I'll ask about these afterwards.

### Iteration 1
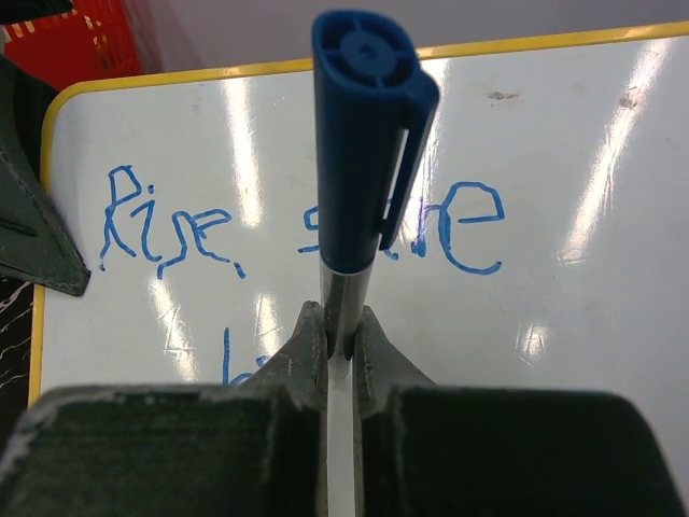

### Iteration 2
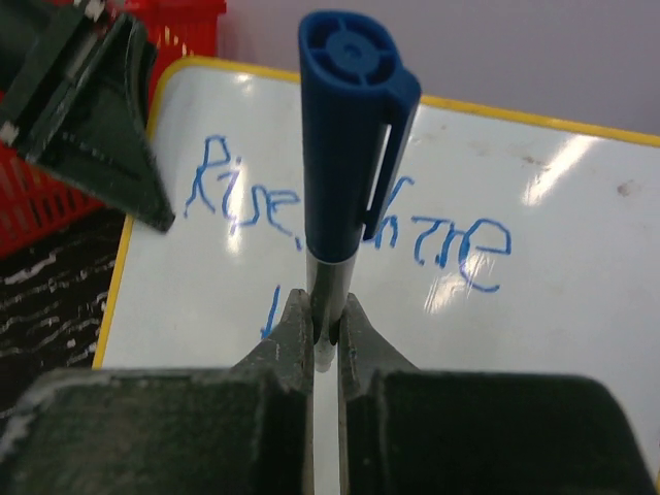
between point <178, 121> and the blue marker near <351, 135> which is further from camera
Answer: point <178, 121>
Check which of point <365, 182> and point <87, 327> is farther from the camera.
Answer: point <87, 327>
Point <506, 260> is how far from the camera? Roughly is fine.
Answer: 210 millimetres
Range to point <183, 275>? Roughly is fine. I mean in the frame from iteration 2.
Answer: 247 millimetres
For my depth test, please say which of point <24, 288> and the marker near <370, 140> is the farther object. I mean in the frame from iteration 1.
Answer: point <24, 288>
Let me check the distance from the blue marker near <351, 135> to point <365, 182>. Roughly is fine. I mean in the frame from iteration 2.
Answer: 10 millimetres
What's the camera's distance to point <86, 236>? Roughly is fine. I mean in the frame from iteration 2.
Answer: 480 millimetres
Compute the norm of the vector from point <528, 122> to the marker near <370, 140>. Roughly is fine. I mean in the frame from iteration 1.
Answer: 156 millimetres
